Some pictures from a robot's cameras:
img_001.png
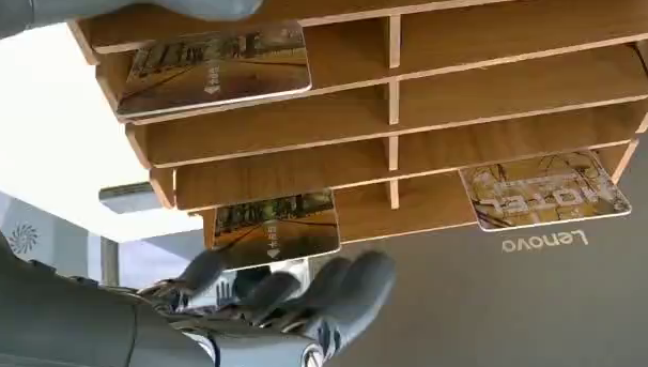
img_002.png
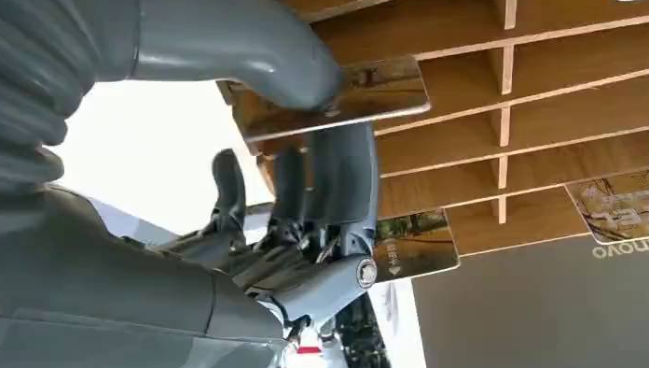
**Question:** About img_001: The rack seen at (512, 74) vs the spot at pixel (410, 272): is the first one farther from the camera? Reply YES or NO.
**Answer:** NO

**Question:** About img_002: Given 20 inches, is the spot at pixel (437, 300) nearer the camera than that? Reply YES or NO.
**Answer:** YES

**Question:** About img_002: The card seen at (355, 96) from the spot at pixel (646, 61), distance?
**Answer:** I get 4 inches.

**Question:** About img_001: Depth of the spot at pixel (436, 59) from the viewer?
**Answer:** The spot at pixel (436, 59) sits about 7 inches away.

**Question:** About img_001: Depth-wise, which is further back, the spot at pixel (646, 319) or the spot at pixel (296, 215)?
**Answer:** The spot at pixel (646, 319), by depth.

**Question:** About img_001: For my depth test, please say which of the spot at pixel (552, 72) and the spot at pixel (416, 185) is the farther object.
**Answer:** Probably the spot at pixel (416, 185).

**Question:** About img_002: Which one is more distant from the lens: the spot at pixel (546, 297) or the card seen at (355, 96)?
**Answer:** Farther: the spot at pixel (546, 297)

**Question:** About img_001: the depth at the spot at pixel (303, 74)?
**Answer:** I'd say 5 inches.

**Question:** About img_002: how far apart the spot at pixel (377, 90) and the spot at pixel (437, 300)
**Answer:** About 10 inches, straight-line.

